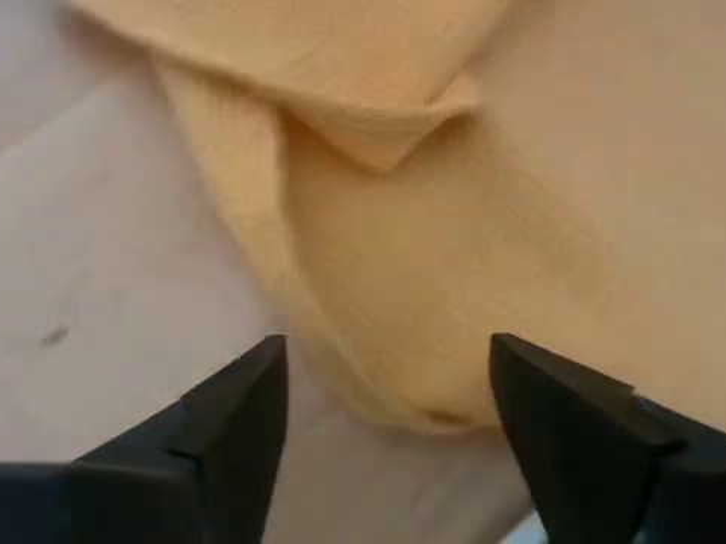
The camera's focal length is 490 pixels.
(1) Estimate, in the real 3D scene, the distance from the point at (572,231) to the point at (560,298).
Solution: 2.1cm
(2) Estimate how far the point at (286,82) lies from the point at (584,185) in the physical scene.
Solution: 9.9cm
(3) The point at (584,185) closer than the point at (271,283)? Answer yes or no.
Solution: No
(4) What is the true 3D distance from the point at (94,219) to the point at (543,402)?
Solution: 12.7cm
